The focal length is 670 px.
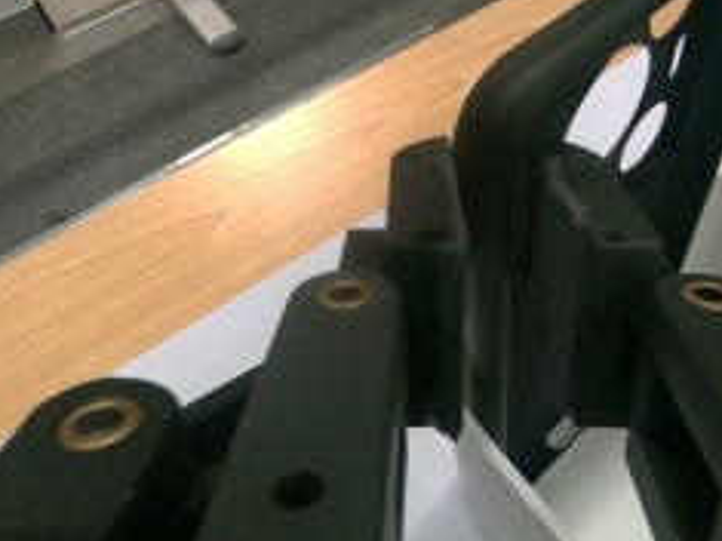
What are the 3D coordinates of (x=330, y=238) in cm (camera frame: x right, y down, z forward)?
(-1.3, -1.5, 30.9)

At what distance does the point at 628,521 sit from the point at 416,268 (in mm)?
161

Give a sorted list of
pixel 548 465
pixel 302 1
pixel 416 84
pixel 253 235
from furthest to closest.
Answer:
1. pixel 302 1
2. pixel 416 84
3. pixel 253 235
4. pixel 548 465

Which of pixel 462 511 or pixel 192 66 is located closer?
pixel 462 511

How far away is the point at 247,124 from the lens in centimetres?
129.5

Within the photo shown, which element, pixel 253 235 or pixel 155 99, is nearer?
pixel 253 235

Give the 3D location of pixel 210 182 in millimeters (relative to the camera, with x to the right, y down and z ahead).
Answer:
(-72, -43, 338)

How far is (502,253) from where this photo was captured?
10.9 centimetres

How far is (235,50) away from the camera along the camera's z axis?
142.5 cm

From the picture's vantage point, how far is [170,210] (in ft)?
1.088

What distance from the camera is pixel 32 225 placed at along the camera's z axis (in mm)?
1231

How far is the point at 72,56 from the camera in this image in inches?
58.03

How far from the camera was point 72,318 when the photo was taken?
1.002 feet

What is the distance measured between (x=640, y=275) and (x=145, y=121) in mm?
1367

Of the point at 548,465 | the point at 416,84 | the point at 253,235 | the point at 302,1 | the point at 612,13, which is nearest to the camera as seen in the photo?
the point at 612,13

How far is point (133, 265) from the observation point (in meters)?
0.316

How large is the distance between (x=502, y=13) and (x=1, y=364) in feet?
1.016

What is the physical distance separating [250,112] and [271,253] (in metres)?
1.067

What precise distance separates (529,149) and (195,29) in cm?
147.8

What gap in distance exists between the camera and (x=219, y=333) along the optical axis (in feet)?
0.867

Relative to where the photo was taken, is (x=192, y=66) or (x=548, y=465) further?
(x=192, y=66)

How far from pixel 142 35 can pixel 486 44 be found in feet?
4.264

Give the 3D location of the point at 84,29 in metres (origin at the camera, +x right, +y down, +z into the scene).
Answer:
(-0.596, -0.528, 1.523)
